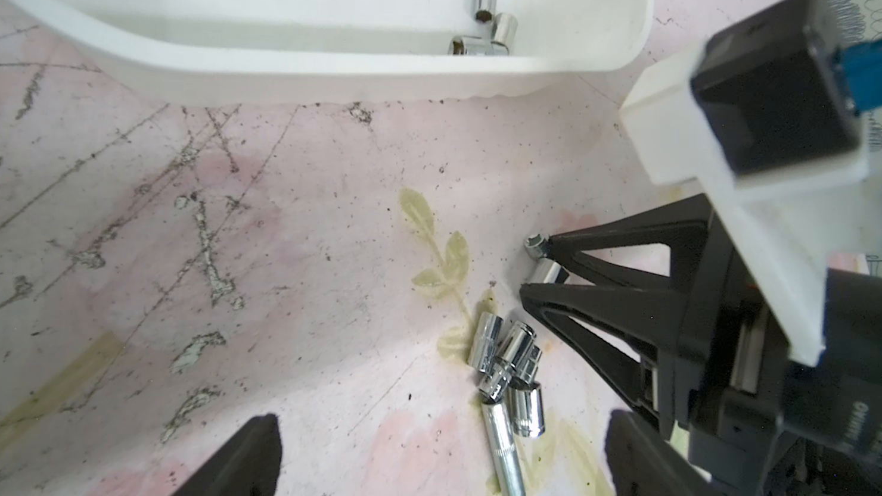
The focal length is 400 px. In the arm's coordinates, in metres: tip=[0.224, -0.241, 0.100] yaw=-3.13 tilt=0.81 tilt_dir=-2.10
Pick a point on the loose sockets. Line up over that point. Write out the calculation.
Loose sockets: at (499, 383)
Spot straight below the gripper: (345, 375)
Error right in the picture ≈ 0.076 m
Error up in the picture ≈ -0.009 m
Picture right, in the arm's axes = (cos(yaw), sin(yaw)) = (cos(-3.13), sin(-3.13)) = (-1.000, -0.012)
Picture up, in the arm's axes = (-sin(yaw), cos(yaw)) = (0.012, -1.000)
Move = error right × picture right + error up × picture up = 0.076 × (-1.000, -0.012) + (-0.009) × (0.012, -1.000) = (-0.076, 0.008) m
New position = tip + move = (0.224, -0.241) + (-0.076, 0.008) = (0.148, -0.233) m
Length of the move = √((-0.076)² + 0.008²) = 0.076 m
Lined up to begin with (within 0.02 m)? 0.076 ≥ 0.02, so no
